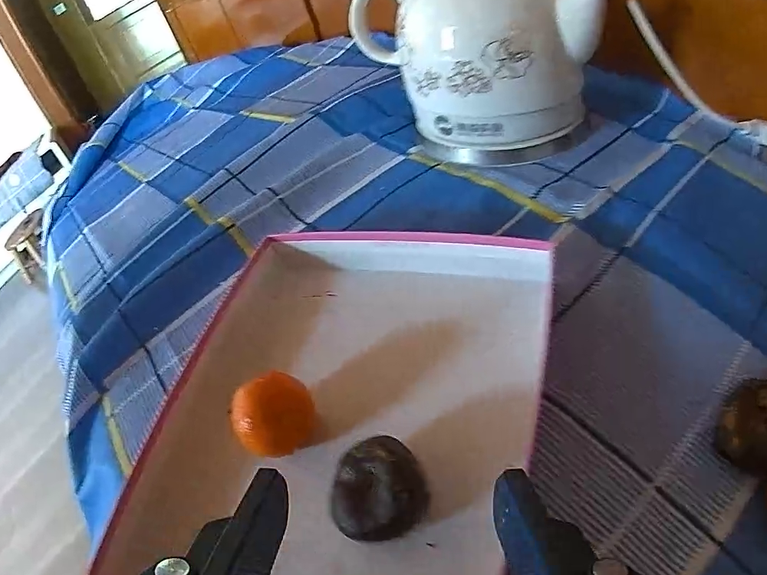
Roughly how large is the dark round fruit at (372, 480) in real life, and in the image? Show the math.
Physical span ≈ 4.4 cm
Endpoints: (359, 441), (392, 538)
Span in pixels = √((392 - 359)² + (538 - 441)²) = 102 px
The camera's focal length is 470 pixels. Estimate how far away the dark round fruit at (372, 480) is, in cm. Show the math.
Depth = focal length × physical span / span in pixels = 470 × 4.4 / 102 = 20.3 cm
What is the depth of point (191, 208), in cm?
40.2
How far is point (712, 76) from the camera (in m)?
0.300
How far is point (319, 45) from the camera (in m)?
0.645
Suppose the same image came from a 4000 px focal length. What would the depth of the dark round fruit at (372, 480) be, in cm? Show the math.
Depth = focal length × physical span / span in pixels = 4000 × 4.4 / 102 = 172.5 cm
